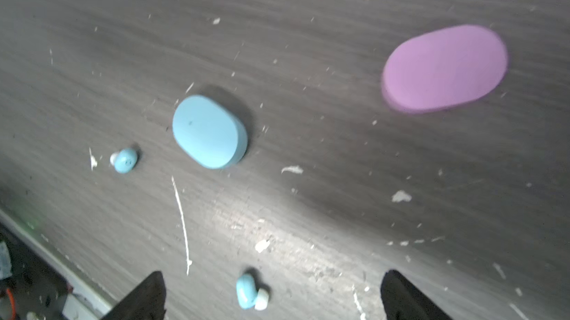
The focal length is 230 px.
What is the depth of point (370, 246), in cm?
15.9
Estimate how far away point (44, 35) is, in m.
0.258
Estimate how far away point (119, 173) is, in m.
0.223
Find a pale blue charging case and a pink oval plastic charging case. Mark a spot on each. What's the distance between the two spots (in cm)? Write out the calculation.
Pale blue charging case: at (208, 131), depth ≈ 16.7 cm
Pink oval plastic charging case: at (448, 66), depth ≈ 12.7 cm
Gap in the image plane ≈ 14.7 cm
Depth gap = 16.7 - 12.7 = 4.0 cm
Total distance = sqrt(gap in the image plane^2 + depth gap^2) = sqrt(14.7^2 + 4.0^2) = 15.2 cm
